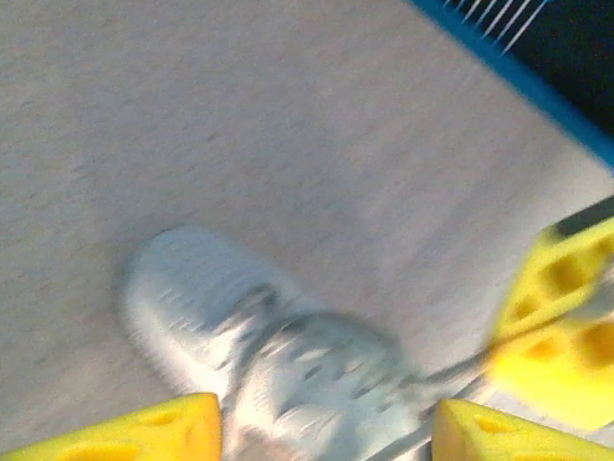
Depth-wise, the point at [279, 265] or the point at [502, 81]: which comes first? the point at [279, 265]
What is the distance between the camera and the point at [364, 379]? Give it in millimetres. 229mm
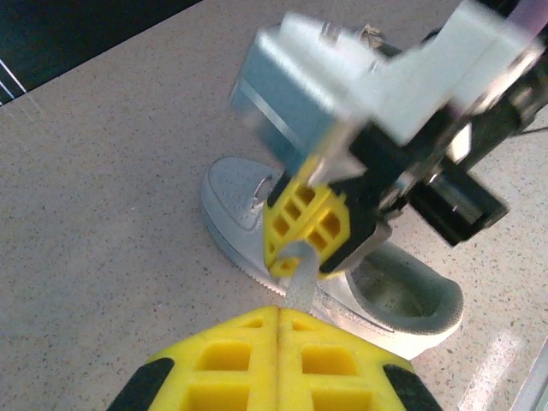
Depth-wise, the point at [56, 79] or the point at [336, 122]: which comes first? the point at [336, 122]
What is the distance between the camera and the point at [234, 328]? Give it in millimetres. 77mm
